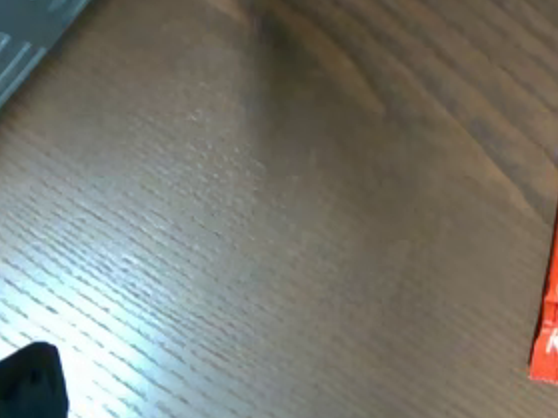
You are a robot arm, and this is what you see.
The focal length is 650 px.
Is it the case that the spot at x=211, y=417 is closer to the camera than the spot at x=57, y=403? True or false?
false
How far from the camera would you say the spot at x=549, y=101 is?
I'd say 25.5 centimetres.
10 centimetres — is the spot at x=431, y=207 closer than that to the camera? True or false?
false
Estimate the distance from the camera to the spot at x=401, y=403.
26.2 centimetres.
